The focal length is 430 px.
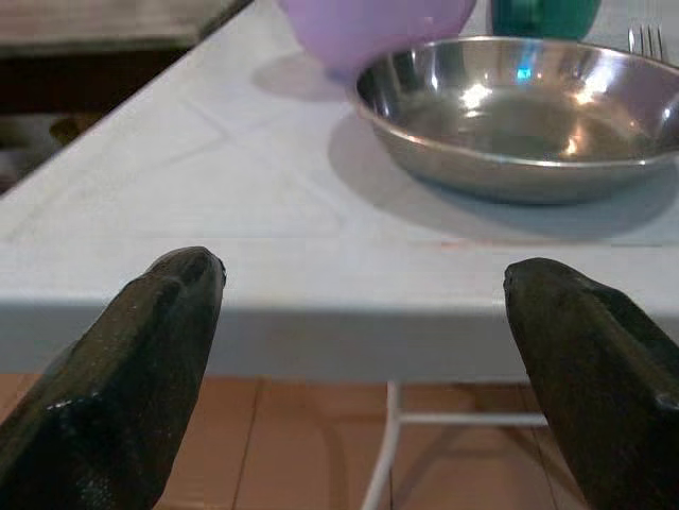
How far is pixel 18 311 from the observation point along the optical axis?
155 millimetres

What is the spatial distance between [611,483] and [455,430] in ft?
2.793

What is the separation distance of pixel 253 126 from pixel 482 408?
799 mm

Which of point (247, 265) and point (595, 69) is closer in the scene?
point (247, 265)

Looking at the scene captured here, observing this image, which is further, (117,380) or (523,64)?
(523,64)

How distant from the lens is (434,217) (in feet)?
0.576

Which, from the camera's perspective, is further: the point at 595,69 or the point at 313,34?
the point at 313,34

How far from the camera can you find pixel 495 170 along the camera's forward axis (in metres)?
0.159

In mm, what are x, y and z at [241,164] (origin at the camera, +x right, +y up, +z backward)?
(-51, 43, -219)

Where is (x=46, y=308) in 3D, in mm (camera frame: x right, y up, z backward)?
(-105, -21, -153)

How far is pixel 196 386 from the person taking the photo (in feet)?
0.263

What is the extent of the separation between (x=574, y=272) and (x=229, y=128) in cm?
21.8

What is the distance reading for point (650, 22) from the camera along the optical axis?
385mm

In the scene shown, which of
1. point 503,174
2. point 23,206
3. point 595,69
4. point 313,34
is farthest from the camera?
point 313,34

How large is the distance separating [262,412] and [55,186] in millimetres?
762

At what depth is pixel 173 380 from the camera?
71 mm

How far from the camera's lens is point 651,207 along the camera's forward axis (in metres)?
0.173

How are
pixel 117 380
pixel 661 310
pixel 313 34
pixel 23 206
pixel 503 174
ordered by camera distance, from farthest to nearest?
pixel 313 34 > pixel 23 206 > pixel 503 174 > pixel 661 310 > pixel 117 380

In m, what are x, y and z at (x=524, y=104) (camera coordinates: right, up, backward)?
(0.104, 0.082, -0.244)

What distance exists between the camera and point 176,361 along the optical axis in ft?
0.235

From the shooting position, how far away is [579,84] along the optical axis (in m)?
0.236

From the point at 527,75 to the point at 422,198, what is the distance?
12.4 centimetres

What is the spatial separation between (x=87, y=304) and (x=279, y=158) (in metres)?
0.113
